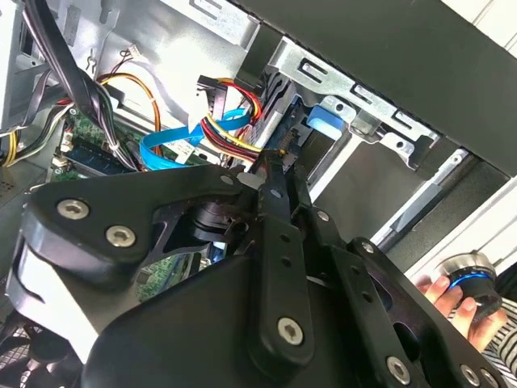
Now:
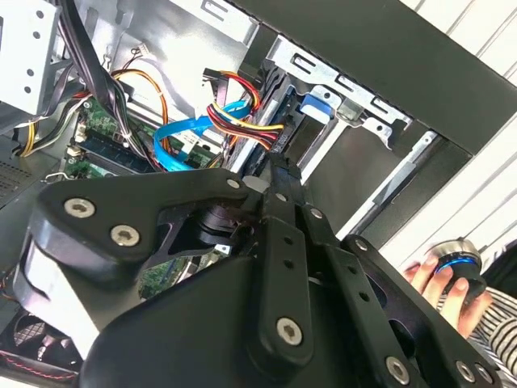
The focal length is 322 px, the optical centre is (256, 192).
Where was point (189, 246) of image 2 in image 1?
on the gripper
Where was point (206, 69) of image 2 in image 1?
[201, 77]
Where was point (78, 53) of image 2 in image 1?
[51, 55]
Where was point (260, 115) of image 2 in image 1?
[261, 126]
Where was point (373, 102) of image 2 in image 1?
[395, 116]
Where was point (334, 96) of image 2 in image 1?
[348, 108]
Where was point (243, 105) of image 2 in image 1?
[242, 114]
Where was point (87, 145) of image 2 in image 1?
[74, 155]
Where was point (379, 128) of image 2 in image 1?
[399, 144]
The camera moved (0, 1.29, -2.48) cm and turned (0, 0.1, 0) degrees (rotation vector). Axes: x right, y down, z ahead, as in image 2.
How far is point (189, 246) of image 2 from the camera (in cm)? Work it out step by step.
In image 1: it moves with the camera, so can't triangulate
Estimated depth ≈ 10.6 cm
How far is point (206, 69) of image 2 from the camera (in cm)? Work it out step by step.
In image 1: (201, 77)
Lens distortion: small
Without the rotation = (201, 77) rotated by (0, -0.1, 0) degrees = (200, 77)
Disparity in y = 77 - 69 = 8 px, too small to triangulate
Estimated depth ≈ 18.6 cm
